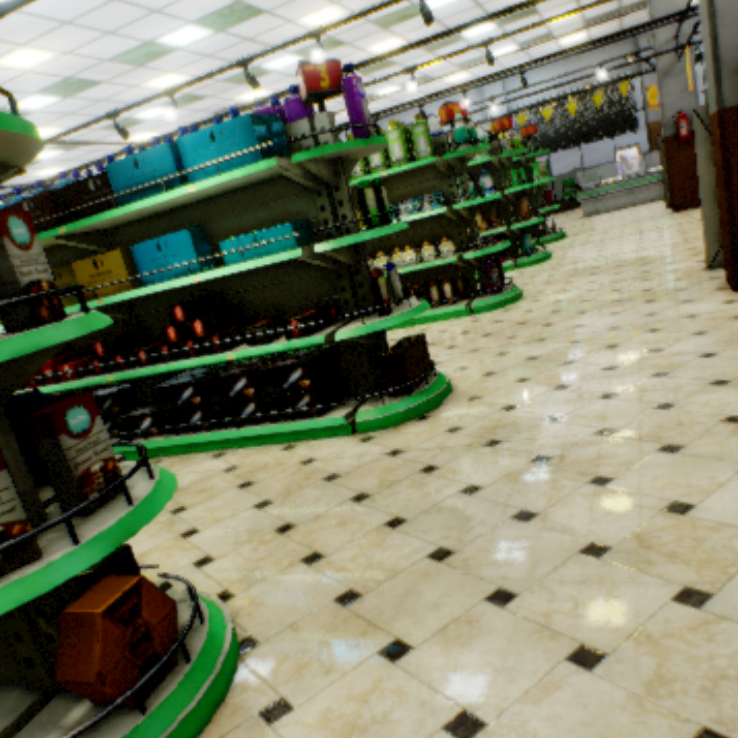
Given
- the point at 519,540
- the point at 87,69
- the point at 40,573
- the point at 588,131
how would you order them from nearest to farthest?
the point at 40,573 < the point at 519,540 < the point at 87,69 < the point at 588,131

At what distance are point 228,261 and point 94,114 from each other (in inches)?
466

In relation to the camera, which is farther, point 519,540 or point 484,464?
point 484,464

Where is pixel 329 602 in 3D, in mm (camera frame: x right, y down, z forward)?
(-161, 951, 2613)

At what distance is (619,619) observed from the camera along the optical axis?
6.92 feet

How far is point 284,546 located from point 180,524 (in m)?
0.93

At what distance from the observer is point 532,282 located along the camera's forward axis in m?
9.80

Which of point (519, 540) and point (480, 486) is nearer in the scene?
point (519, 540)

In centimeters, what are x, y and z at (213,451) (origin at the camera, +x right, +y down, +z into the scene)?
(-123, 67, 517)

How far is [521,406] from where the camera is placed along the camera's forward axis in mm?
4433

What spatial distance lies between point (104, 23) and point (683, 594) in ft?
35.3

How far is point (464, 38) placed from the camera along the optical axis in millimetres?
16639

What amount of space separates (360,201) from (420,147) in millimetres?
3879

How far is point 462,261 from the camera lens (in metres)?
8.44

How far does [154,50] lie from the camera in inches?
455

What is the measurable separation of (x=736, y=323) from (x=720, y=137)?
1.78m

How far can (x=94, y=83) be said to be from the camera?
40.9 feet

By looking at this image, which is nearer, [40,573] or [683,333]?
[40,573]

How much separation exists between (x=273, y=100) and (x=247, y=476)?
113 inches

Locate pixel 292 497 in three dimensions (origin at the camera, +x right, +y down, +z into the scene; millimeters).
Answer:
(-452, 764, 3828)

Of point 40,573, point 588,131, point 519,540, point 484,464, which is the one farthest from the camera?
point 588,131

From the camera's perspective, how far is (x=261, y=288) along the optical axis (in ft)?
17.4

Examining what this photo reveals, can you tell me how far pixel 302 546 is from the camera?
3162mm
